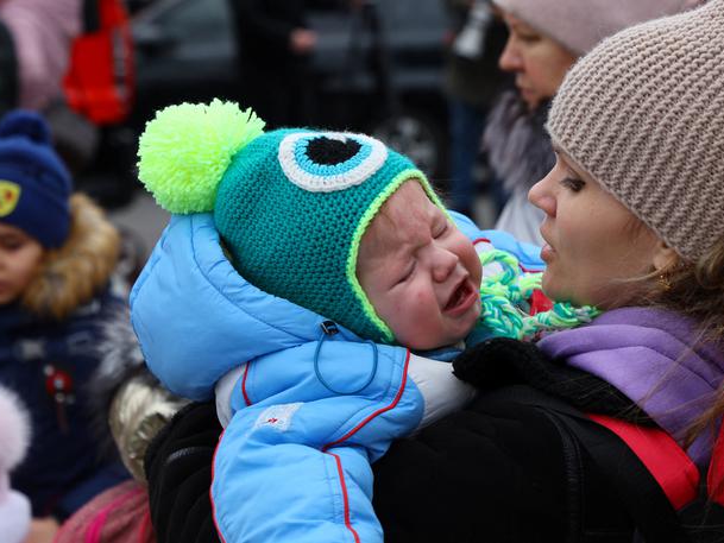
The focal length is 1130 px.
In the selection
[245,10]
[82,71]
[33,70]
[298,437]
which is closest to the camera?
[298,437]

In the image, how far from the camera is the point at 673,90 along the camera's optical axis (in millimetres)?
1614

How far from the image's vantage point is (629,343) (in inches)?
62.5

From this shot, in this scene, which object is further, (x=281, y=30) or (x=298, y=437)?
(x=281, y=30)

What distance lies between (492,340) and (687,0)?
112 cm

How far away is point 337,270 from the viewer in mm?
1780

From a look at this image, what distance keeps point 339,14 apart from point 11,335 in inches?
236

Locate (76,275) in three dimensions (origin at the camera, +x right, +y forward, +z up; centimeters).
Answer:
(-97, 384, -1)

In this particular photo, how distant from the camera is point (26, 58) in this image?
15.2ft

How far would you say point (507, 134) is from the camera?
9.45 feet

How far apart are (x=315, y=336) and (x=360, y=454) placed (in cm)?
21

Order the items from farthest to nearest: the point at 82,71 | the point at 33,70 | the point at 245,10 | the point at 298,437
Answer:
the point at 245,10 → the point at 82,71 → the point at 33,70 → the point at 298,437

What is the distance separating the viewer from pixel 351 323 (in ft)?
5.91

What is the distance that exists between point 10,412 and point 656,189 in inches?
65.1

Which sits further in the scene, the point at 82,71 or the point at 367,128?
the point at 367,128

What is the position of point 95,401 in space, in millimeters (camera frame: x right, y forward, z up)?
(-582, 2463, -283)

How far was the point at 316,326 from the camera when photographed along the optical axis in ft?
5.75

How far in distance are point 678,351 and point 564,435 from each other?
21 cm

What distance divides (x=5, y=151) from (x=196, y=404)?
2.16 m

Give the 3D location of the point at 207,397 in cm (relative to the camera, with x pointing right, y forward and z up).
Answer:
(-26, 189, -21)

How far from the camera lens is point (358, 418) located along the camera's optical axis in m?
1.65

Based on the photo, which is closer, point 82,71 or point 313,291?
point 313,291

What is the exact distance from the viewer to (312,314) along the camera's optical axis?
69.3 inches
